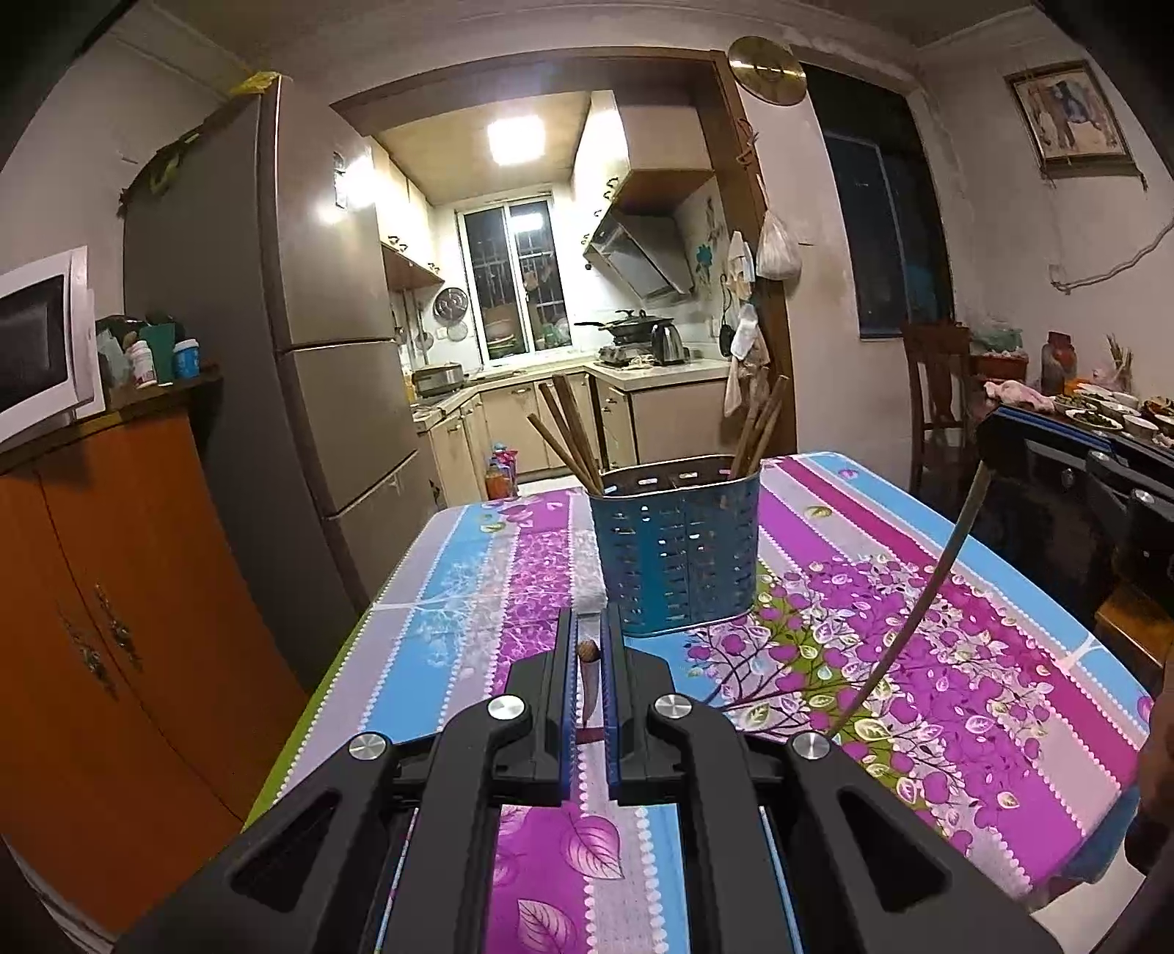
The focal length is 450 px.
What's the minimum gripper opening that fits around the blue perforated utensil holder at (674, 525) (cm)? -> 14.2 cm
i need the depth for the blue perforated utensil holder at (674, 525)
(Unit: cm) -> 36.9 cm
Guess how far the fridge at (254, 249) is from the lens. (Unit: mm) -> 627 mm
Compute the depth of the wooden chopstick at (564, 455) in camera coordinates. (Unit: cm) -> 36.6 cm
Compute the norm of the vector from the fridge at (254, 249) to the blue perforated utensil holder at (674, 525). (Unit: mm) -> 952 mm
